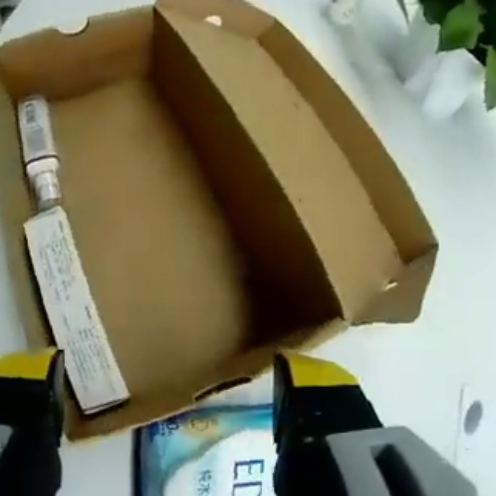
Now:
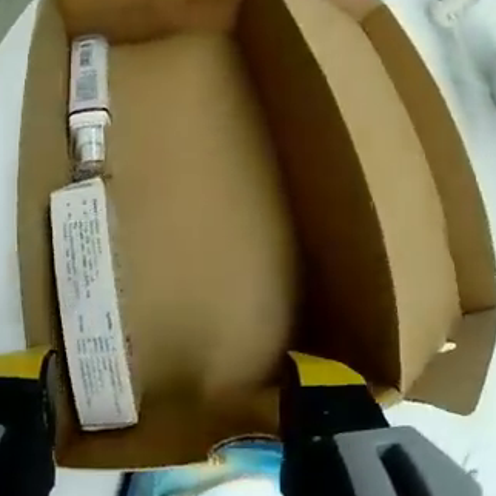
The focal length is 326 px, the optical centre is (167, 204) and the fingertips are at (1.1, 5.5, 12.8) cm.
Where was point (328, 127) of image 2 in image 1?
[237, 138]
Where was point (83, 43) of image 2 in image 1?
[27, 104]
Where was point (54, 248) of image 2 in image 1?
[34, 266]
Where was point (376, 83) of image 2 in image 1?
[278, 91]
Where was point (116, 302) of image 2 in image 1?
[91, 298]
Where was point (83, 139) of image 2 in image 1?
[41, 183]
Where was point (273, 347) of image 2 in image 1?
[232, 319]
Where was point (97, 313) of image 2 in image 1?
[77, 310]
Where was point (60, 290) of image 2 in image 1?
[45, 298]
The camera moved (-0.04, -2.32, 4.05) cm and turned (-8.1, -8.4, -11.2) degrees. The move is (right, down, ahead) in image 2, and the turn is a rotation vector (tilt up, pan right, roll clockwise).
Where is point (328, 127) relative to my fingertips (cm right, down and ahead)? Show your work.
In image 1: (237, 138)
Lens distortion: too large to triangulate
Estimated depth ≈ 15.5 cm
Right of the camera ≈ 8.6 cm
Down from the camera ≈ -4.1 cm
Offset = (right, down, depth) - fingertips = (8.6, -4.1, 15.5) - (1.1, 5.5, 12.8) = (7.5, -9.6, 2.7) cm
Between the fingers? no
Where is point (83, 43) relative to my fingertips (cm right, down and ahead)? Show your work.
In image 1: (27, 104)
Lens distortion: too large to triangulate
Estimated depth ≈ 22.7 cm
Right of the camera ≈ -6.5 cm
Down from the camera ≈ -12.6 cm
Offset = (right, down, depth) - fingertips = (-6.5, -12.6, 22.7) - (1.1, 5.5, 12.8) = (-7.6, -18.1, 9.9) cm
Between the fingers? no
